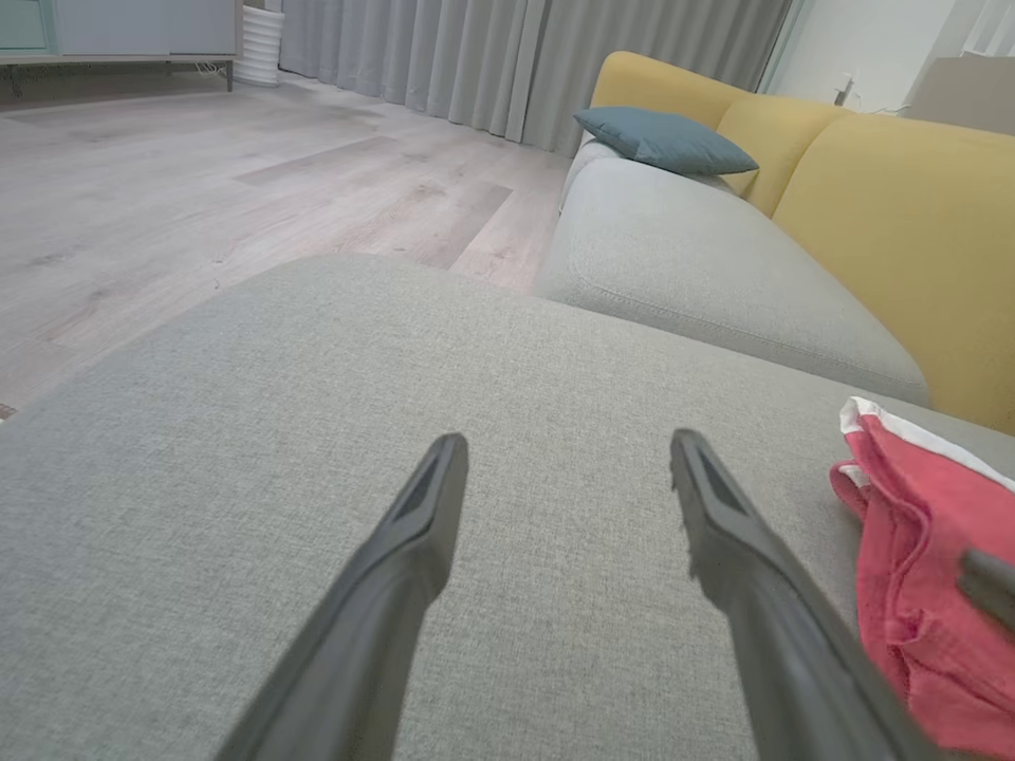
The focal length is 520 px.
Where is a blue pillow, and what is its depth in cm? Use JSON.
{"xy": [665, 141], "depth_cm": 160.9}
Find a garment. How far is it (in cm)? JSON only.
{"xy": [945, 551], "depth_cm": 22.8}
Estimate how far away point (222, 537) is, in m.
0.20
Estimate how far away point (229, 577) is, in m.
0.19
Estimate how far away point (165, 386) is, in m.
0.27
